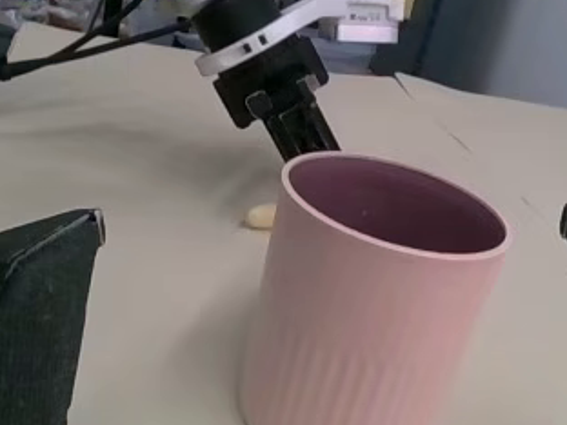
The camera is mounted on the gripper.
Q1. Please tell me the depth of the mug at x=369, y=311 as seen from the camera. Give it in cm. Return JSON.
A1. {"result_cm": 22.0}

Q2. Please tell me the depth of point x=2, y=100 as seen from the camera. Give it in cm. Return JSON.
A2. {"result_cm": 48.4}

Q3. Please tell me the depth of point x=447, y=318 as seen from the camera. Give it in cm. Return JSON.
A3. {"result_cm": 22.5}

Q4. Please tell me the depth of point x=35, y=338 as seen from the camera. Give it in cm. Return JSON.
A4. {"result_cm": 7.8}

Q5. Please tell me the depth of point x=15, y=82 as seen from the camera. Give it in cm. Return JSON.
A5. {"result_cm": 51.4}

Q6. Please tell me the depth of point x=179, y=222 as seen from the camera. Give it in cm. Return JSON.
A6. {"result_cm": 39.8}

